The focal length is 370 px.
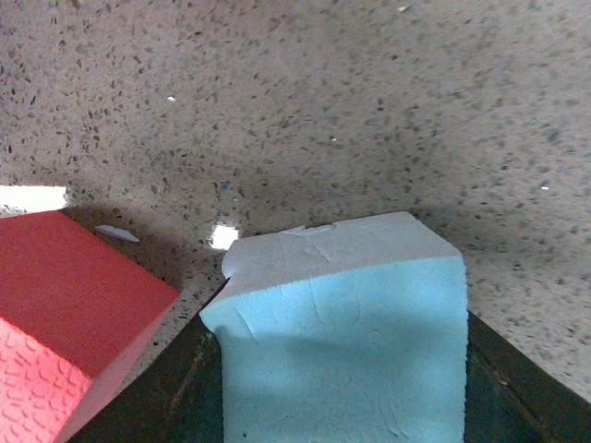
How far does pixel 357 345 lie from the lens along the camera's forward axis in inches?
2.98

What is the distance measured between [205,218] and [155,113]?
4.2cm

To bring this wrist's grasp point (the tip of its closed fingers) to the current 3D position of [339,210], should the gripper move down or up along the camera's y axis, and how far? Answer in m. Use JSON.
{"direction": "up", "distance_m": 0.024}

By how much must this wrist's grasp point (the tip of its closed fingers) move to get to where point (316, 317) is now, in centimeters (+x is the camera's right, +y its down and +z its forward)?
(-0.6, 0.0, -2.6)

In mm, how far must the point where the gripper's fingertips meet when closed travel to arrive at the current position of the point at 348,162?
52

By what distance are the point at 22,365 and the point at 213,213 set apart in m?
0.071

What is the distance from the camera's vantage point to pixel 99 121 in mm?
133

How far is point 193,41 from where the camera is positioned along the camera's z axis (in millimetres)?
128

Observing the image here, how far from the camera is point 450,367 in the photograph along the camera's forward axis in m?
0.076

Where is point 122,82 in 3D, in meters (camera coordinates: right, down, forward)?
(-0.062, -0.052, 0.131)

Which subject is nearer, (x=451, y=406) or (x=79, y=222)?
(x=451, y=406)

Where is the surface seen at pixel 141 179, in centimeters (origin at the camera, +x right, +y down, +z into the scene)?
(-5.6, -1.7, 13.5)

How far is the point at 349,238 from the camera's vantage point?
9.9 centimetres

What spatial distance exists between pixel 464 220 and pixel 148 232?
0.117 metres

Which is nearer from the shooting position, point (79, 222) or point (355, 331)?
point (355, 331)

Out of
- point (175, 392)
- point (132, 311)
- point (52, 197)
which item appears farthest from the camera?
point (52, 197)

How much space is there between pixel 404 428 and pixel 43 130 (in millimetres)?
151

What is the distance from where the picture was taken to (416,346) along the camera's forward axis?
0.247ft

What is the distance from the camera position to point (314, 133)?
13.1cm

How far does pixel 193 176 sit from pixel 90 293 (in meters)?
0.051

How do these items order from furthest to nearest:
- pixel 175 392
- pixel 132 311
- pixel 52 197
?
1. pixel 52 197
2. pixel 132 311
3. pixel 175 392

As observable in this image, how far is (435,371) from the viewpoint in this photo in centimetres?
7.6

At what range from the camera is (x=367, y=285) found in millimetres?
75

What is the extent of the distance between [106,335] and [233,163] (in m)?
0.069

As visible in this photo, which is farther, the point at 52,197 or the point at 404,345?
the point at 52,197

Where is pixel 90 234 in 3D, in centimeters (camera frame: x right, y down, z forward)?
(-7.7, 0.3, 13.8)

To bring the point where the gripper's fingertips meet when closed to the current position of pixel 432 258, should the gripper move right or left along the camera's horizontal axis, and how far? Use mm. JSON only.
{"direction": "right", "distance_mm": 17}
